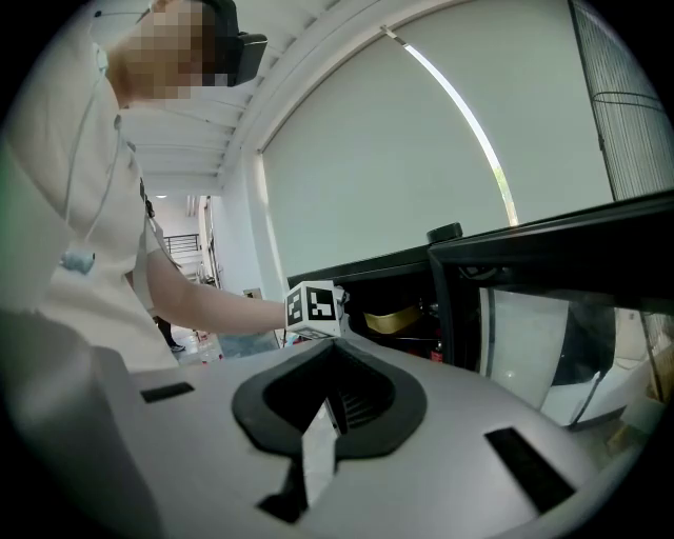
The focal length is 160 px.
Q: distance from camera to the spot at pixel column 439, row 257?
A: 13.1 centimetres
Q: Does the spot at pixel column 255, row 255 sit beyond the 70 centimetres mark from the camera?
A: Yes
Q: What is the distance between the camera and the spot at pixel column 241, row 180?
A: 157.4 centimetres
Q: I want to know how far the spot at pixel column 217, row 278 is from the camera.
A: 307.9 centimetres
